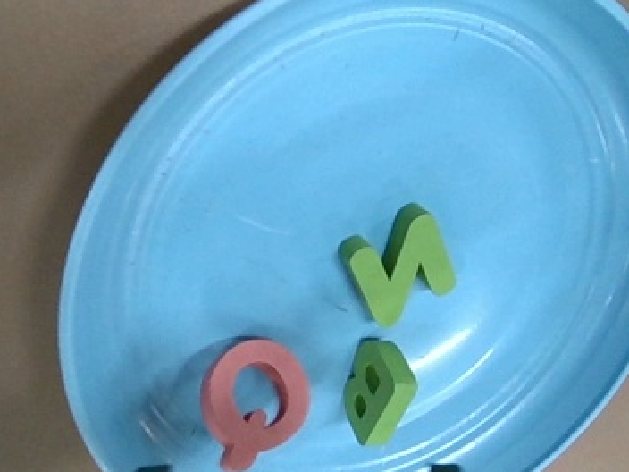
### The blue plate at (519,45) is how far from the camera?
about 7.7 inches

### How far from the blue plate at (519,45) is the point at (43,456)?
about 7.2 inches

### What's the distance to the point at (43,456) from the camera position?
about 8.1 inches

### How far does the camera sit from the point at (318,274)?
about 8.2 inches

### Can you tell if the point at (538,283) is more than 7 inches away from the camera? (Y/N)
Y

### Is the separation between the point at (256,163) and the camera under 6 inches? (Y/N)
N

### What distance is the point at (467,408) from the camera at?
about 9.9 inches

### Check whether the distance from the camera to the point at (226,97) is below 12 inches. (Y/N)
Y

